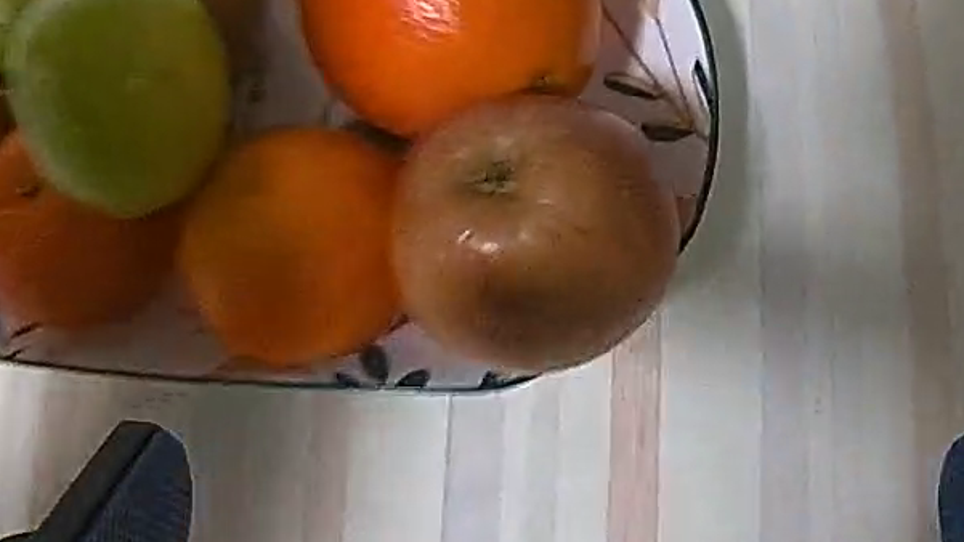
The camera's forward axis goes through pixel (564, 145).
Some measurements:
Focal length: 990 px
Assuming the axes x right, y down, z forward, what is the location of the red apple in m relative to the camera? [-0.005, 0.015, 0.192]
